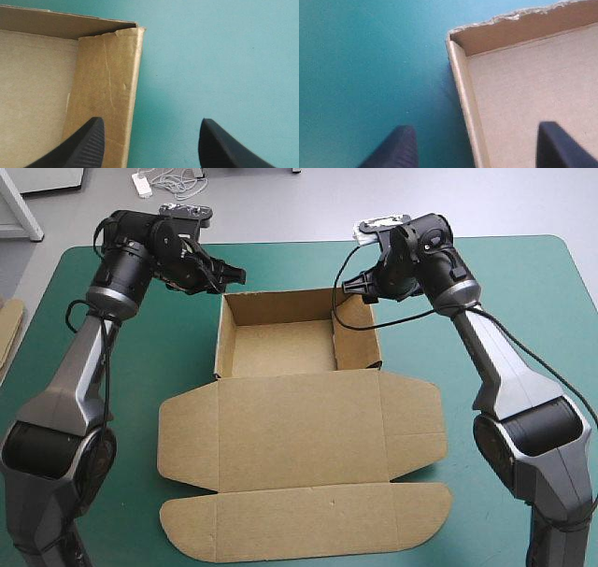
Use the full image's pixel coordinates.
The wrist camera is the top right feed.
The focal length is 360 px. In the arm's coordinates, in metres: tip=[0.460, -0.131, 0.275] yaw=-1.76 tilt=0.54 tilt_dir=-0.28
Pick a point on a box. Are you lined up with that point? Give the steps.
Box: pixel (593, 87)
Spot straight below the gripper: (464, 129)
Gap right in the picture ≈ 0.113 m
Gap up in the picture ≈ 0.033 m
Picture right, in the arm's axes = (cos(yaw), sin(yaw)) = (cos(-1.76), sin(-1.76)) = (-0.188, -0.982)
Picture up, in the arm's axes = (-sin(yaw), cos(yaw)) = (0.982, -0.188)
Move = gap right × picture right + gap up × picture up = 0.113 × (-0.188, -0.982) + 0.033 × (0.982, -0.188) = (0.011, -0.117) m
New position = tip + move = (0.460, -0.131) + (0.011, -0.117) = (0.471, -0.248) m
Length of the move = √(0.011² + (-0.117)²) = 0.118 m
Lined up (within 0.02 m)? 0.118 ≥ 0.02, so no
